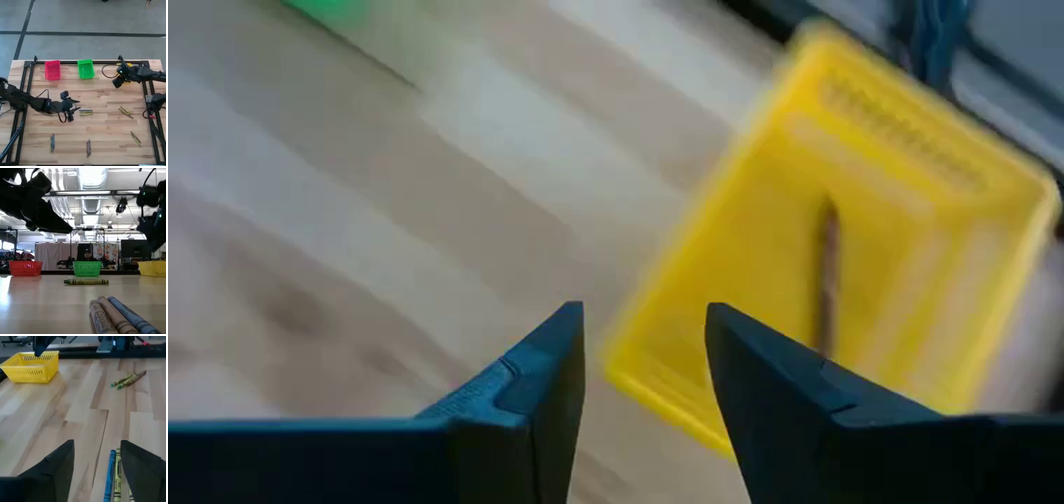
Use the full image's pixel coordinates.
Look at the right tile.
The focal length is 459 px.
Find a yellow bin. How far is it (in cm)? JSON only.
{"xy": [840, 280], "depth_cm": 21.0}
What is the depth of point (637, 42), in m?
0.23
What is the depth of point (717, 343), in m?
0.10
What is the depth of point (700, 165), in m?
0.22
